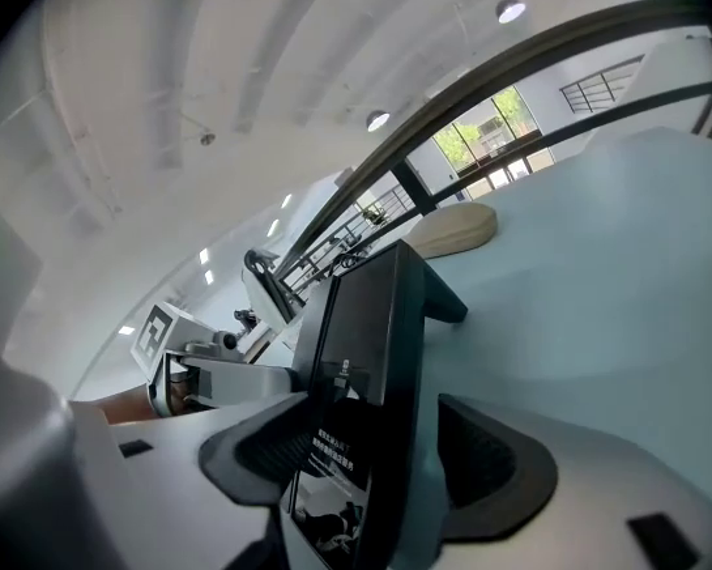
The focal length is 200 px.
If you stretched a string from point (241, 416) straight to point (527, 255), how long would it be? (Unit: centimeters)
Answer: Around 26.6 cm, point to point.
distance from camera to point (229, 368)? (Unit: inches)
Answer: Point (229, 368) sits about 4.5 in away.
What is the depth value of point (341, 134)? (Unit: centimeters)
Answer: I'd say 451.3 cm.
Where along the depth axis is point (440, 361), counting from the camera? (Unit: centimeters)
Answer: Maybe 15.2 cm.
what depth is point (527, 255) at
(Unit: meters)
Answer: It's roughly 0.168 m from the lens.
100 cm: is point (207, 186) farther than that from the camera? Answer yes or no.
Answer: yes
